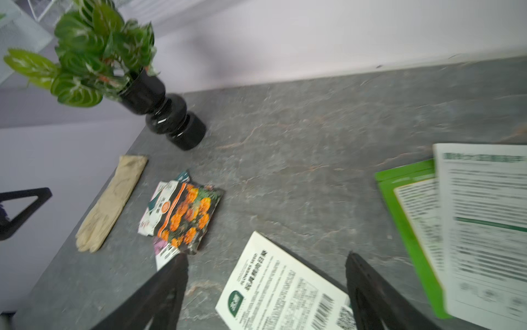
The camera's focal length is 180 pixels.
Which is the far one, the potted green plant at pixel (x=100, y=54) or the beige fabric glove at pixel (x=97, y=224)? The beige fabric glove
